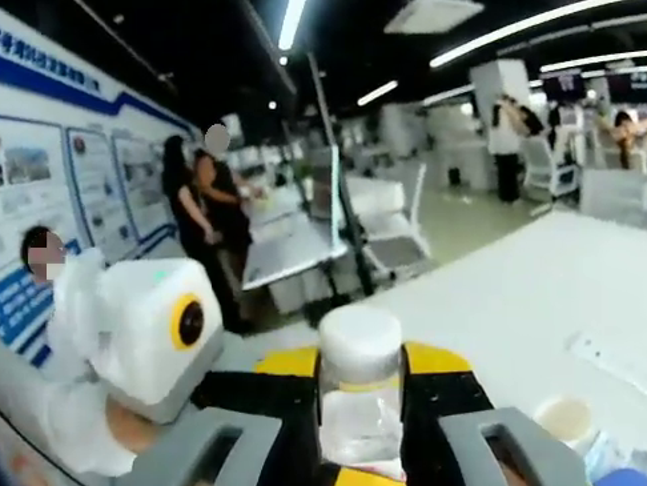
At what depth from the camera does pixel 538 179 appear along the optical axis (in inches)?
86.43

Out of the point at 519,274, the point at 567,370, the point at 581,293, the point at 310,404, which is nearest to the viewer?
the point at 310,404

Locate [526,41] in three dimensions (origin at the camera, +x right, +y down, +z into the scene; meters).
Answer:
(3.104, -3.120, 2.678)

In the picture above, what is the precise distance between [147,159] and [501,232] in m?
4.185

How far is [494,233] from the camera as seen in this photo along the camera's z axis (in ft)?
8.066

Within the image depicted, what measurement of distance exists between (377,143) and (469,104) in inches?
68.80

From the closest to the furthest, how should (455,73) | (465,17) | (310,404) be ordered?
(310,404), (465,17), (455,73)

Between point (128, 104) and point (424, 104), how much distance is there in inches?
179.88

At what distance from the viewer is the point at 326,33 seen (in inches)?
114.65

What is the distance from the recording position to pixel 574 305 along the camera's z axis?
0.395 m

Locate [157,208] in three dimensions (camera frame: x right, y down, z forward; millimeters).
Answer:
(-2055, -377, 3027)

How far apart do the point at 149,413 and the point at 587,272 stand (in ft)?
2.607

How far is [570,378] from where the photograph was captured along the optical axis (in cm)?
26.8

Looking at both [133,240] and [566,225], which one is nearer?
[566,225]

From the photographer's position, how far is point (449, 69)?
12.490ft

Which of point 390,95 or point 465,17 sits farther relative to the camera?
point 390,95

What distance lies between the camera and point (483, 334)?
1.485 feet

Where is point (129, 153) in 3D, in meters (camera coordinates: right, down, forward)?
(-2.265, -0.947, 2.564)

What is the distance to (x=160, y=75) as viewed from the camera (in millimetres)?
3094

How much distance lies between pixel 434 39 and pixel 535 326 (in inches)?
169.20

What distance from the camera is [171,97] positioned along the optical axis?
3771 mm

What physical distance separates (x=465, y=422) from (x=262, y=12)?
334.5 centimetres

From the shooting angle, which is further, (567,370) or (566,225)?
(566,225)
